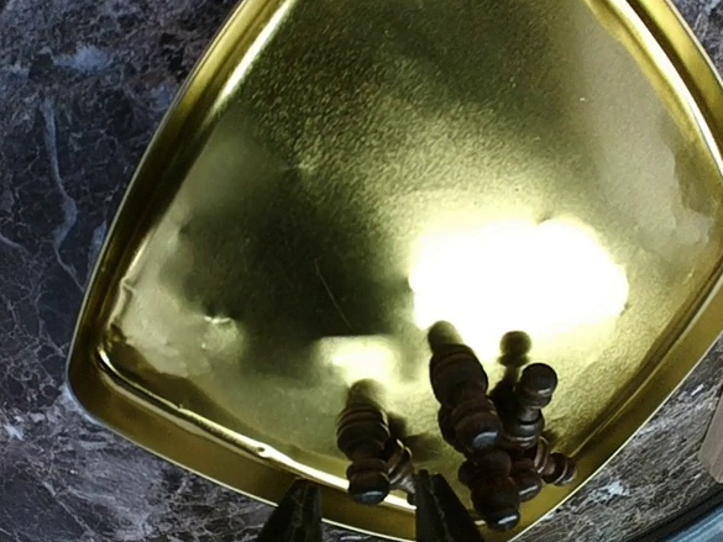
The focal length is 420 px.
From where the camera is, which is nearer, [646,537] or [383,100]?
[383,100]

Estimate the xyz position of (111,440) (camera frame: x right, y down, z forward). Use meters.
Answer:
(-0.084, 0.057, 0.118)

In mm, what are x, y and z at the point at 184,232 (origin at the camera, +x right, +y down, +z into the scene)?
(-41, -9, 93)

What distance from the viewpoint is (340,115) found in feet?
0.284

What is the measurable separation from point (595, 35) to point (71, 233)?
0.141 m

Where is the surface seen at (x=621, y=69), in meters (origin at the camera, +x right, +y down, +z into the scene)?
(0.068, -0.052, 0.088)

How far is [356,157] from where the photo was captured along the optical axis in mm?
90

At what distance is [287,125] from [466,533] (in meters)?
0.088

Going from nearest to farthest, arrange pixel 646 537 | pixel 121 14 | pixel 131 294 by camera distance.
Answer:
pixel 121 14 < pixel 131 294 < pixel 646 537

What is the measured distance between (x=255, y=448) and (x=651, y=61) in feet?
0.531

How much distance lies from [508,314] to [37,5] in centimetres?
14.7

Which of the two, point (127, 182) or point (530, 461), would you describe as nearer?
point (127, 182)

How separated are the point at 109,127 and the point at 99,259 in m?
0.031

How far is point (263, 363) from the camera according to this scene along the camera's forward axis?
109mm

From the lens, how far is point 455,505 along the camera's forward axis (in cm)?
7.4

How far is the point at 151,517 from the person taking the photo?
5.38 inches

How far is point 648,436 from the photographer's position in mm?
155

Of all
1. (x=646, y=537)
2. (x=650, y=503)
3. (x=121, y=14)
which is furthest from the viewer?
(x=646, y=537)

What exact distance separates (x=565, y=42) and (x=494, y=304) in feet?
0.230

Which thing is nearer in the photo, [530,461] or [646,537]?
[530,461]

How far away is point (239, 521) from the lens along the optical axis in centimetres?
14.0

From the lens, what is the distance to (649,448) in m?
0.160

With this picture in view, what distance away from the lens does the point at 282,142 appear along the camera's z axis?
88mm
